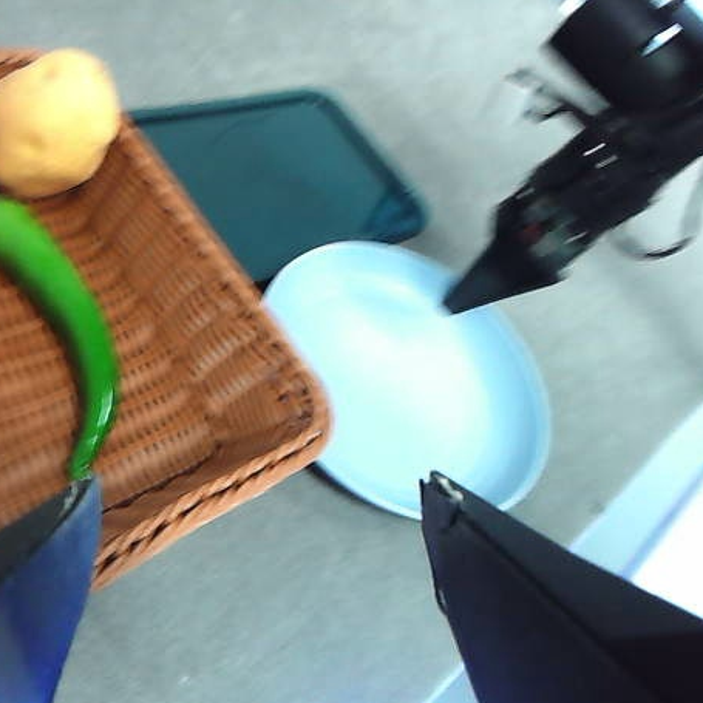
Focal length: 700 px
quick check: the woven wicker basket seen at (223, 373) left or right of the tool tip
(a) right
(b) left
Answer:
b
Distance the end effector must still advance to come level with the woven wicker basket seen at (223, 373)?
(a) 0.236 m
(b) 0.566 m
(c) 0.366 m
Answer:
a
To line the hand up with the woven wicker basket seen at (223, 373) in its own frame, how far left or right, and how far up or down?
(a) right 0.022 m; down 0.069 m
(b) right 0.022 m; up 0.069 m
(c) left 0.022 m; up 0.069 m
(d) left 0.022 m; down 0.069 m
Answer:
d
